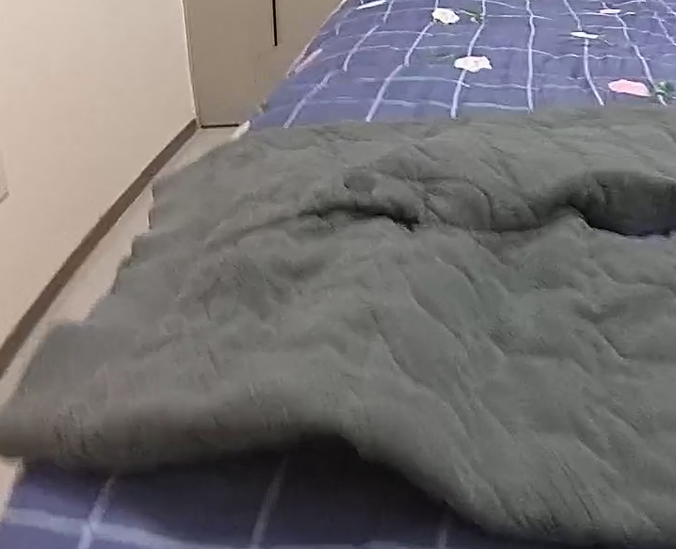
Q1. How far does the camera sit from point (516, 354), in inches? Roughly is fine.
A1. 12in

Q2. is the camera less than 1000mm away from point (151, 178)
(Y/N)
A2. N

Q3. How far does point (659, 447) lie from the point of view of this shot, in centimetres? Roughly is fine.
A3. 24cm

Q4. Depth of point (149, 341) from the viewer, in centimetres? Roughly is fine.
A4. 31cm

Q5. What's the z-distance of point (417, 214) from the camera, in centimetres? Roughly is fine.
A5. 38cm

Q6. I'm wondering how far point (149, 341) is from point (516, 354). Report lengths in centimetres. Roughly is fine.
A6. 16cm

